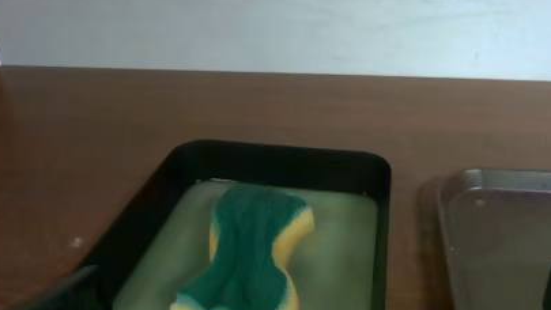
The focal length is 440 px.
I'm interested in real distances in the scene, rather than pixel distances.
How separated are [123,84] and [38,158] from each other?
0.18m

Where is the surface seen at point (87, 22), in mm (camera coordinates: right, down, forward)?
(-267, -192, 661)

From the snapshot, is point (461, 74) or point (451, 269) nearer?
point (451, 269)

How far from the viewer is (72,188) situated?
1.428 feet

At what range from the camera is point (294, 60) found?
2.046ft

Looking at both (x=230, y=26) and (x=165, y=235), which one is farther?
(x=230, y=26)

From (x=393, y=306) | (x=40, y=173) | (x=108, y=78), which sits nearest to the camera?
(x=393, y=306)

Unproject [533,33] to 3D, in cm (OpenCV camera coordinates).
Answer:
(33.9, -16.0, 53.4)

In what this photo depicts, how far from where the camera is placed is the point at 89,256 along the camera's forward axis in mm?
296

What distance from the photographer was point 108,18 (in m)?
0.65

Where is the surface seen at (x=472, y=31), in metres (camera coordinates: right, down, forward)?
(0.261, -0.163, 0.550)

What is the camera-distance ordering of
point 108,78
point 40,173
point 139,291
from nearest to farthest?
point 139,291, point 40,173, point 108,78

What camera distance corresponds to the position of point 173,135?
0.51m

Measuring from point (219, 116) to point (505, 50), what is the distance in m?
0.39

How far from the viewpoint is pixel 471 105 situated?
0.52 m

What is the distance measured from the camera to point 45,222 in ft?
1.30

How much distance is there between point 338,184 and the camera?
0.39 meters

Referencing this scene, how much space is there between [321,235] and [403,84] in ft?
1.02

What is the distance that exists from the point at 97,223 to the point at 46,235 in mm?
37

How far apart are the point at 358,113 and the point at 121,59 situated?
1.227ft

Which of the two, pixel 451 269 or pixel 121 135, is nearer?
pixel 451 269

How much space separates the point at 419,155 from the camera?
1.428ft

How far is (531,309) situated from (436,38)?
39.2 cm
